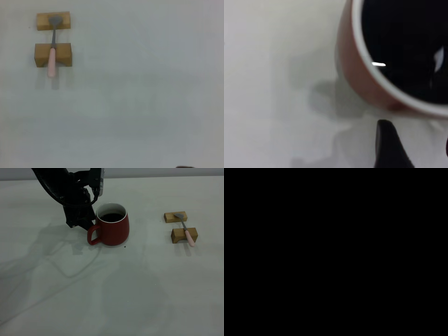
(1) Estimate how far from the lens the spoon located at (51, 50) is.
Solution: 21.0 inches.
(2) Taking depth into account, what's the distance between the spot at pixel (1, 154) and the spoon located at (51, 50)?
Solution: About 7.3 inches apart.
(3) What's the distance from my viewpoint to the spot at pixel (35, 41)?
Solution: It's roughly 23.0 inches from the lens.
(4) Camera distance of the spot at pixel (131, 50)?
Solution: That's 23.0 inches.
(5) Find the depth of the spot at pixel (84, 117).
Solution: Roughly 20.2 inches.
